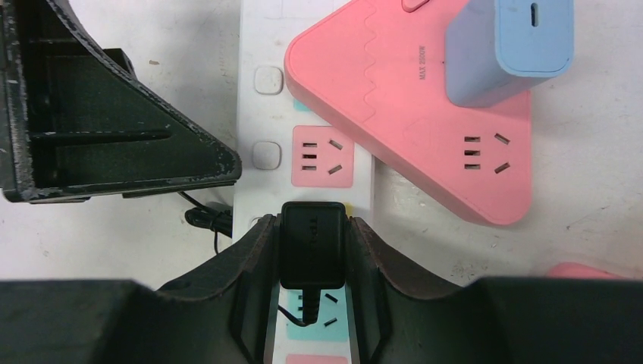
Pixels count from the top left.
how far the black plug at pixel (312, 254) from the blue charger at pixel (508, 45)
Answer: They're about 10.4 centimeters apart.
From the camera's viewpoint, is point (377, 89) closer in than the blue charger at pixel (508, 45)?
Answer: nope
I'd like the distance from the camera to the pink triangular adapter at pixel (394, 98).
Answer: Depth: 15.3 centimeters.
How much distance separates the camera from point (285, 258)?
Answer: Depth: 13.4 centimeters.
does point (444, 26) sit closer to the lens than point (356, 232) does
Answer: nope
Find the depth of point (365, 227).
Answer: It's about 12.5 centimeters away.
